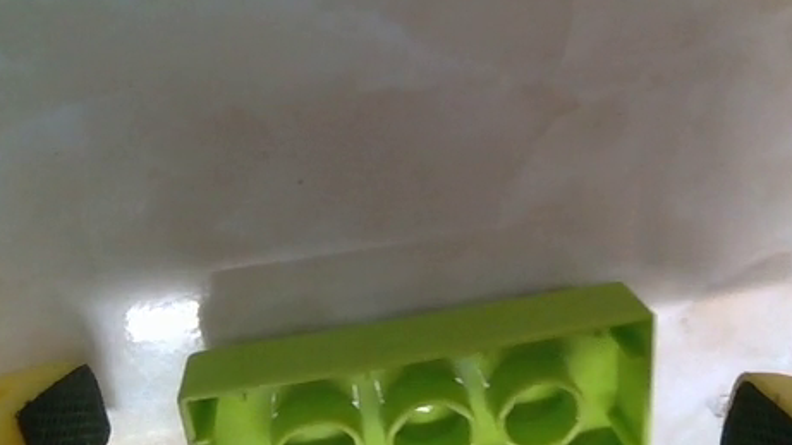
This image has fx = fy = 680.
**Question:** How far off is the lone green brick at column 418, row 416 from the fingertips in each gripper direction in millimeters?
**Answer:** 1 millimetre right, 7 millimetres down and 3 millimetres forward, relative to the hand.

